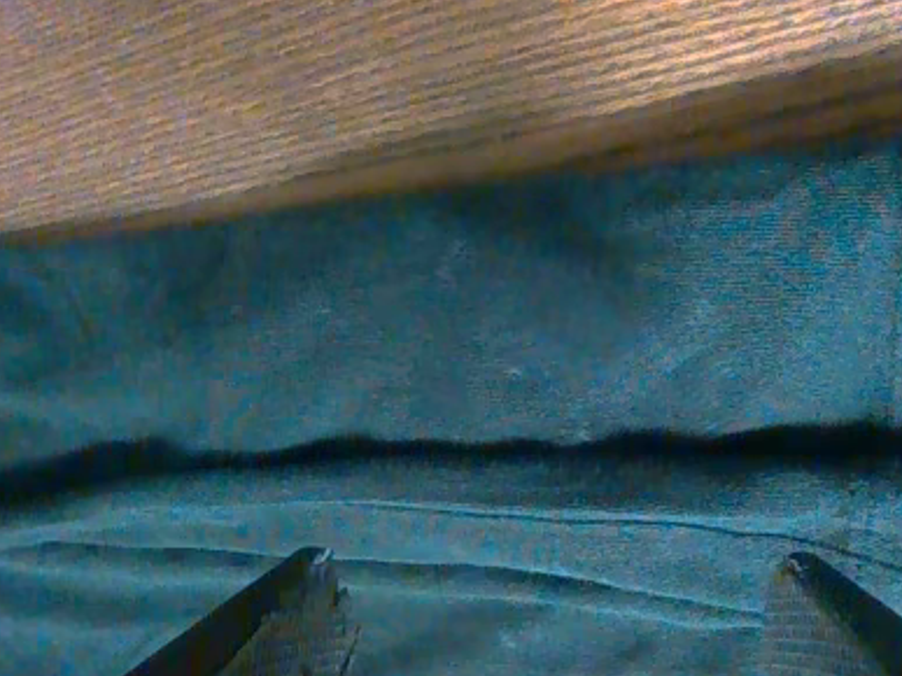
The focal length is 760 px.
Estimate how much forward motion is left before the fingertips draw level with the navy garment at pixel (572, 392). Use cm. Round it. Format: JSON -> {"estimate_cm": 6}
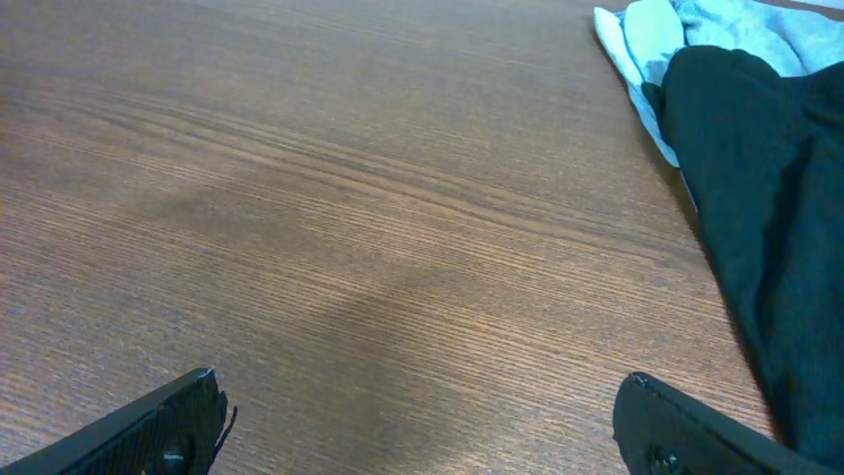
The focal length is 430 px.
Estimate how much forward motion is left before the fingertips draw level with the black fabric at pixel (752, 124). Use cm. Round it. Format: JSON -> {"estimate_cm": 22}
